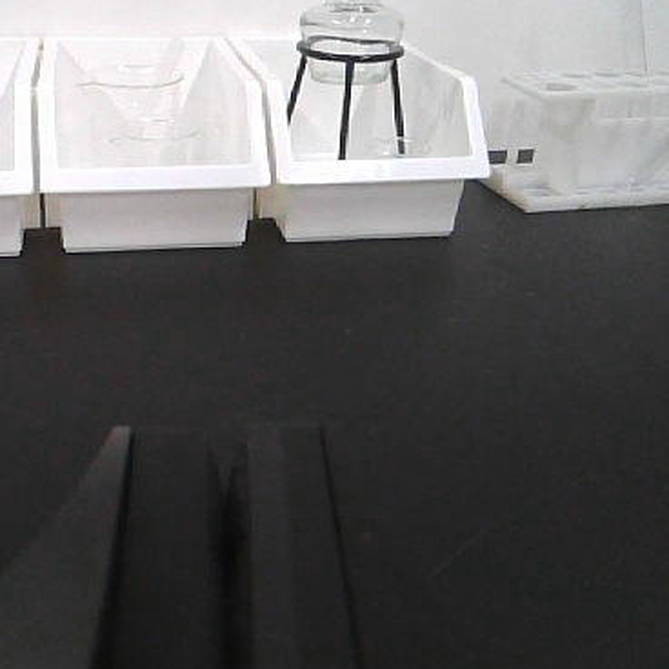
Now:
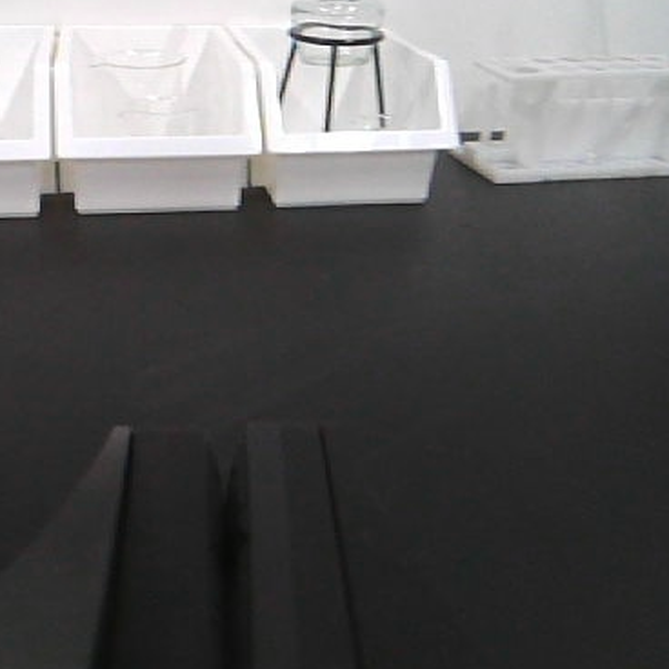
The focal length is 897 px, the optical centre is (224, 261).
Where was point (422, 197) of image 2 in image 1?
[448, 229]
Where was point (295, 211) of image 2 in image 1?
[307, 246]
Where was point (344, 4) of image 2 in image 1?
[359, 16]
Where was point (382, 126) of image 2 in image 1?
[402, 151]
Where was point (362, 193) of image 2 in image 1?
[382, 226]
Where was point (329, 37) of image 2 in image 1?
[343, 52]
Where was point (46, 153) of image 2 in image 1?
[28, 187]
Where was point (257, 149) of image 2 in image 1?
[265, 181]
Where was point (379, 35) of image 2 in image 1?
[398, 50]
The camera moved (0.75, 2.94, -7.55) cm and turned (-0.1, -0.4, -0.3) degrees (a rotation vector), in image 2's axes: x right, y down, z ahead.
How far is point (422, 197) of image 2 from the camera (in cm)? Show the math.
Same point in image 1: (448, 229)
Lens distortion: small
Corrected for the turn = (448, 229) rotated by (0.1, 0.4, 0.3) degrees = (455, 229)
Parallax in x = 455 - 422 = 33 px
Pixels from centre = 455 - 224 = 231 px
Depth = (focal length * move right - pixels from centre * move ahead) / parallax = (897 * 0.75 - 231 * (-7.55)) / 33 = (672.75 - (-1744.05)) / 33 = 2416.8 / 33 = 73.2 cm
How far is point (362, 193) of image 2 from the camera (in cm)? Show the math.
Same point in image 1: (382, 226)
Lens distortion: small
Corrected for the turn = (382, 226) rotated by (0.1, 0.4, 0.3) degrees = (389, 225)
Parallax in y = 225 - 193 = 32 px
Pixels from centre = 225 - 261 = -36 px
Depth = (focal length * move down - pixels from centre * move ahead) / parallax = (897 * 2.94 - (-36) * (-7.55)) / 32 = (2637.18 - 271.8) / 32 = 2365.38 / 32 = 73.9 cm
